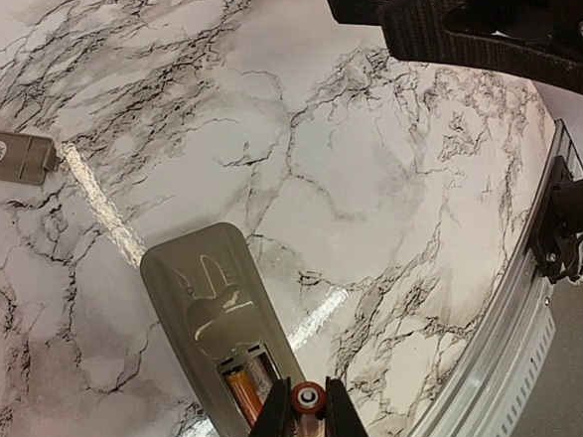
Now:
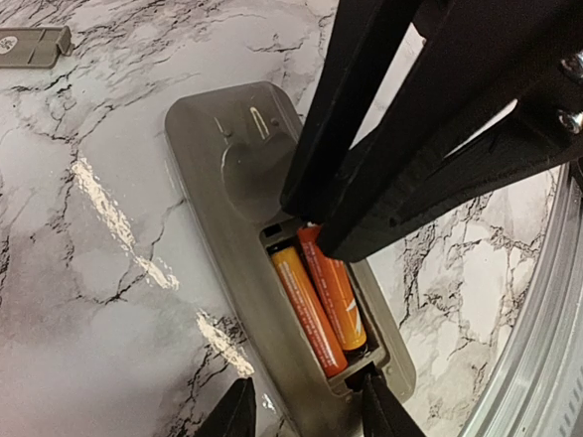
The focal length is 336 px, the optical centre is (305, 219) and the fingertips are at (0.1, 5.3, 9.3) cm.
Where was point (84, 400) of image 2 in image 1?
out of view
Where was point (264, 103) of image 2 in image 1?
[221, 254]
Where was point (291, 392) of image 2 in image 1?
out of view
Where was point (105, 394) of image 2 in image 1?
out of view
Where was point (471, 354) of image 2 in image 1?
[389, 423]
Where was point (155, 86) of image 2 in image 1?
[135, 211]
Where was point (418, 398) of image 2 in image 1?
out of view
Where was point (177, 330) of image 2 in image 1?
[160, 411]
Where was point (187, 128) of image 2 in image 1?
[158, 279]
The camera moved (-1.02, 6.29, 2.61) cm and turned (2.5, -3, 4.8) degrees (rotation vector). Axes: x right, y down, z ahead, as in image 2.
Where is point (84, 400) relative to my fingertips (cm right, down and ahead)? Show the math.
Match in image 1: out of view, so can't triangulate
Estimated depth ≈ 8.1 cm
Right of the camera ≈ -7.1 cm
Down from the camera ≈ 5.8 cm
From the fingertips = (right, down, depth) − fingertips = (-7.1, 5.8, 8.1) − (0.1, 5.3, 9.3) = (-7.2, 0.5, -1.2) cm
Between the fingers? no
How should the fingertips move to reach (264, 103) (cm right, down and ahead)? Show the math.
Match in image 1: (221, 254)
Lens distortion: small
With the camera's turn undone = (221, 254) rotated by (-2.5, 3, -4.8) degrees = (243, 275)
Parallax in y = 275 − 103 = 172 px
Pixels from centre = 275 − 219 = 56 px
Depth = (focal length × move down − pixels from centre × move ahead) ÷ parallax = (336 × 6.29 − 56 × 2.61) ÷ 172 = (2113.44 − 146.16) ÷ 172 = 1967.28 ÷ 172 = 11.4 cm
Right of the camera ≈ -1.4 cm
Down from the camera ≈ -4.1 cm
From the fingertips = (right, down, depth) − fingertips = (-1.4, -4.1, 11.4) − (0.1, 5.3, 9.3) = (-1.5, -9.4, 2.1) cm
Between the fingers? no
